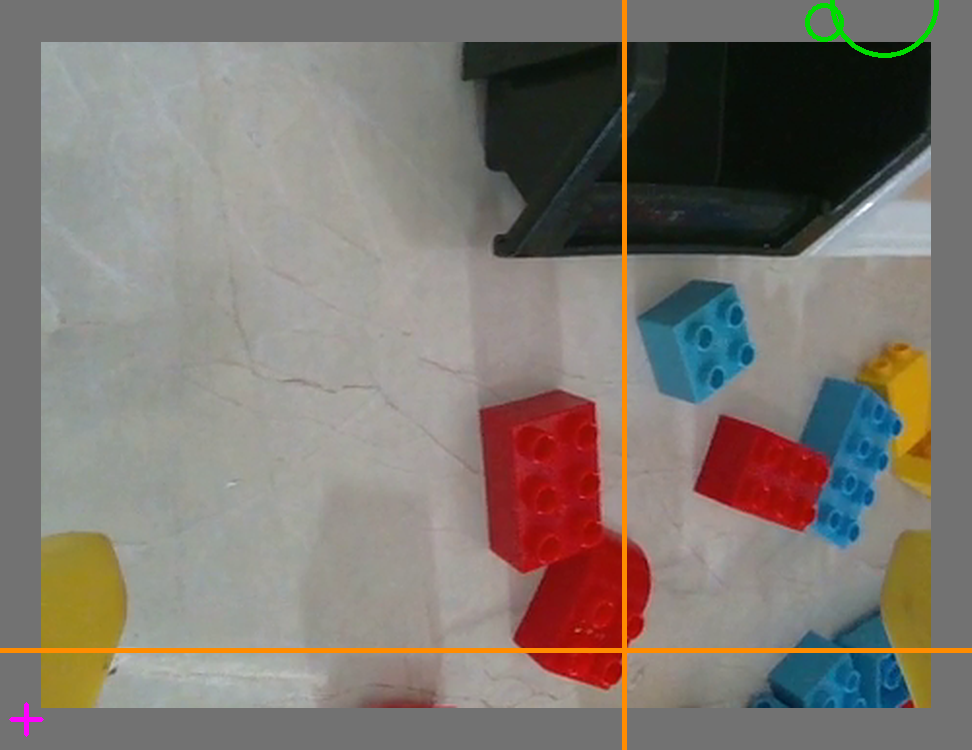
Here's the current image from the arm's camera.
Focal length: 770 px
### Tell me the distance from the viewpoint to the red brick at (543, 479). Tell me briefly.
About 229 millimetres from the camera.

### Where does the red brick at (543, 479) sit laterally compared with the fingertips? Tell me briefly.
14 millimetres right, roughly.

